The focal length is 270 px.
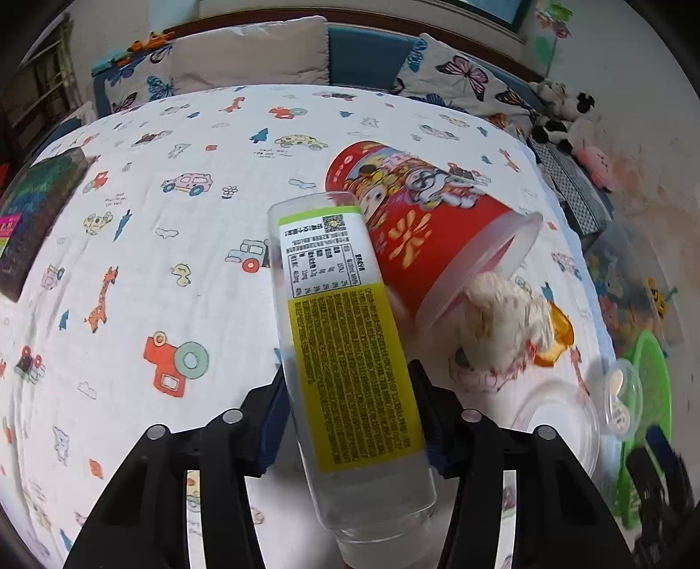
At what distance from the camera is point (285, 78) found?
0.671 metres

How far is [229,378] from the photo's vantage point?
0.128m

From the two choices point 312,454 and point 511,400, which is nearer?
point 312,454

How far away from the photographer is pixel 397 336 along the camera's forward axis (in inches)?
3.57

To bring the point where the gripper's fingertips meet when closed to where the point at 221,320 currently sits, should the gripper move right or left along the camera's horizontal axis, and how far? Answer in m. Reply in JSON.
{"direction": "left", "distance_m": 0.073}

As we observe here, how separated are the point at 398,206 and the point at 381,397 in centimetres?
7.9

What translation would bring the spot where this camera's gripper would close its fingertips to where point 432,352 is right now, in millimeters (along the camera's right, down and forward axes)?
(48, -3, 19)

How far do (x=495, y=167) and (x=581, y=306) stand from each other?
189 millimetres

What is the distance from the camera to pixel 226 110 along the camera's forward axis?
0.252 meters

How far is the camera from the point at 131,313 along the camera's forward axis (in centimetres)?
13.3

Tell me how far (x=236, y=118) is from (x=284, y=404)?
12.12 inches

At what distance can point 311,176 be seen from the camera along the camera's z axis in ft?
0.668

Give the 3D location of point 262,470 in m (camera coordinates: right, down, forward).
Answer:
(-0.025, 0.050, 0.064)

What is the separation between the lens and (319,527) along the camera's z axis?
99mm

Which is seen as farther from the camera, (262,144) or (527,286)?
(262,144)

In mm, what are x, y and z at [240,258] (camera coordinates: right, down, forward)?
(-69, -25, 160)

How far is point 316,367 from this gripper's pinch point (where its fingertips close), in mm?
48

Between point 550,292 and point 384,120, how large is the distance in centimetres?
26.1

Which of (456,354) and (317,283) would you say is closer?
(317,283)

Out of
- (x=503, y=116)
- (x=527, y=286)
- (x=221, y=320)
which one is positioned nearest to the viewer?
(x=221, y=320)

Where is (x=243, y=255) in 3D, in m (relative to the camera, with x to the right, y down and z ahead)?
(-0.068, -0.027, 0.162)

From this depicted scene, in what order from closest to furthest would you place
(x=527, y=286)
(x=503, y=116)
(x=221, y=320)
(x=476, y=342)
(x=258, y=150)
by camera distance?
(x=476, y=342) < (x=221, y=320) < (x=527, y=286) < (x=258, y=150) < (x=503, y=116)

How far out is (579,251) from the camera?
22.4 centimetres

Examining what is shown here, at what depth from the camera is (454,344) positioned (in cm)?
15.4

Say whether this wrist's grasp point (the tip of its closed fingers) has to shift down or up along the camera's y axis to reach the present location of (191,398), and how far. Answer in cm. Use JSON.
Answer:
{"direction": "down", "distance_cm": 1.9}

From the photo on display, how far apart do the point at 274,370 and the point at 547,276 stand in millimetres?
233

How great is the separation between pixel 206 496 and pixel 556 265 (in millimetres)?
295
